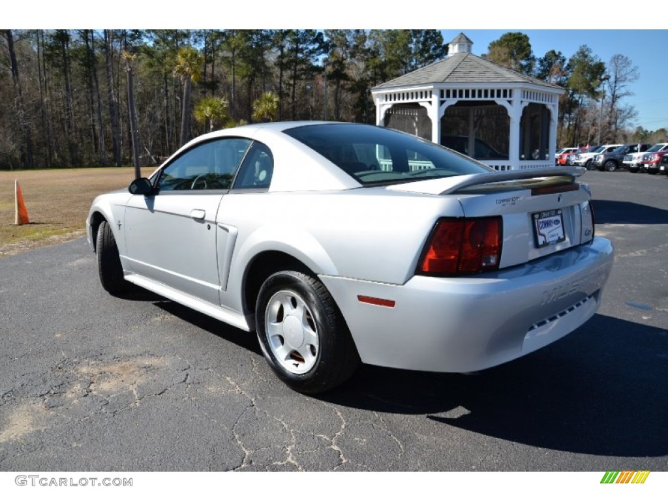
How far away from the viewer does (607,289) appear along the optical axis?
539 centimetres

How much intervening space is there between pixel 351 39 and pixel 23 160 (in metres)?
38.6

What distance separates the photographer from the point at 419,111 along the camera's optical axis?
15.8 m

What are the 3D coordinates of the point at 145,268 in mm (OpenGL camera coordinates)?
(-1565, -149, -4391)

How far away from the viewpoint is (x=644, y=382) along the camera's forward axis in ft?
10.6

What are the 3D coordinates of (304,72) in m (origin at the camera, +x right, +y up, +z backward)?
(-3.36, 20.62, -61.22)

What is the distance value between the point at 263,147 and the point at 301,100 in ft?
207

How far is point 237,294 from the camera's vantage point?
3430 millimetres

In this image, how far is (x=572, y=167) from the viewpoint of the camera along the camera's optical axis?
3416 millimetres

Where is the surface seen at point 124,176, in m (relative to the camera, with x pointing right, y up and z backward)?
(-13.45, 4.76, -34.06)

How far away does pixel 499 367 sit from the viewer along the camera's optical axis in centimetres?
352

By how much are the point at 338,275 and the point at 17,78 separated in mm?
62884

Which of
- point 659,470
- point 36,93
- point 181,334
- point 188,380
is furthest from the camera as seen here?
point 36,93

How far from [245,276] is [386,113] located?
12.6m

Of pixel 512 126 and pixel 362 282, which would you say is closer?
pixel 362 282

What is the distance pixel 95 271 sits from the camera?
6406 millimetres

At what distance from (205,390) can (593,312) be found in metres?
2.43

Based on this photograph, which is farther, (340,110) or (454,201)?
(340,110)

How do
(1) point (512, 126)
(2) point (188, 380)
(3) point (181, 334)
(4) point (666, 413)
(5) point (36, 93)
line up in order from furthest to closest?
(5) point (36, 93) → (1) point (512, 126) → (3) point (181, 334) → (2) point (188, 380) → (4) point (666, 413)

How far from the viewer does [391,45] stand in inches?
2329

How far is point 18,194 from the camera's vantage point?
452 inches

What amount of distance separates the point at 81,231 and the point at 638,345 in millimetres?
9435

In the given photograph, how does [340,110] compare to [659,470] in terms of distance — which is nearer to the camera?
[659,470]
